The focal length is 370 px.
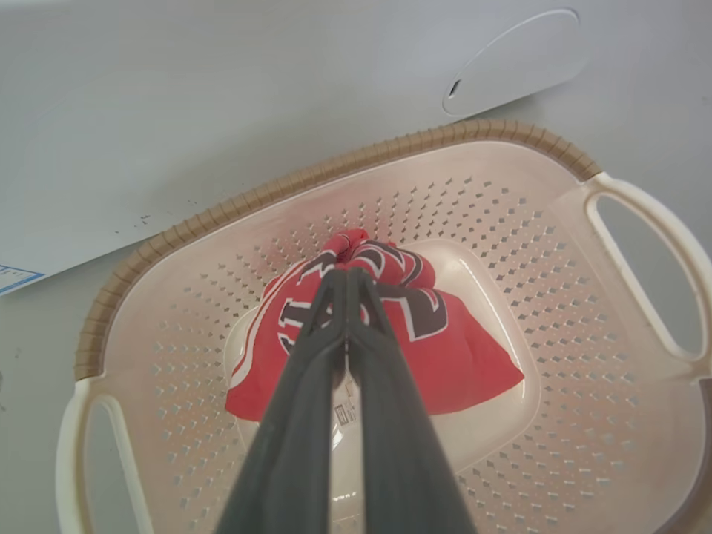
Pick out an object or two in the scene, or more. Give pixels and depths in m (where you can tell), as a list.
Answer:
- basket (357, 159): 0.202 m
- jersey (452, 349)

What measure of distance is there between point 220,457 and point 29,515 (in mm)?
203

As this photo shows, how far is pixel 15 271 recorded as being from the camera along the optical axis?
287mm

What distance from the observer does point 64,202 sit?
232 millimetres

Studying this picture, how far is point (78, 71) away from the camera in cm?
15.3

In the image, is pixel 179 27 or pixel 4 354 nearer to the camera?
pixel 179 27

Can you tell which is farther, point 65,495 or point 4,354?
point 4,354

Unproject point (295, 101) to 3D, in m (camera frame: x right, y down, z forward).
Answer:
(-0.038, -0.104, 0.227)

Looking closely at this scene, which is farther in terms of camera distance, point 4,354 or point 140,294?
point 4,354

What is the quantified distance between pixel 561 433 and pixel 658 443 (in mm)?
77

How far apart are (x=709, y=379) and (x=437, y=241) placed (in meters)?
0.196

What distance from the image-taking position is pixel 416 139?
0.203 m

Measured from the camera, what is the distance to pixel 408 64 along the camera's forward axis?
235 millimetres

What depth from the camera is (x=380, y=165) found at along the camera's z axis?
21.1 centimetres

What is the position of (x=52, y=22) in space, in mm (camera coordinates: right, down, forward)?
(-116, -93, 130)

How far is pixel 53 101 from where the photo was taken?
0.530 feet

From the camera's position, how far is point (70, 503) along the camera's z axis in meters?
0.150

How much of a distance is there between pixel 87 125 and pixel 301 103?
11.8cm
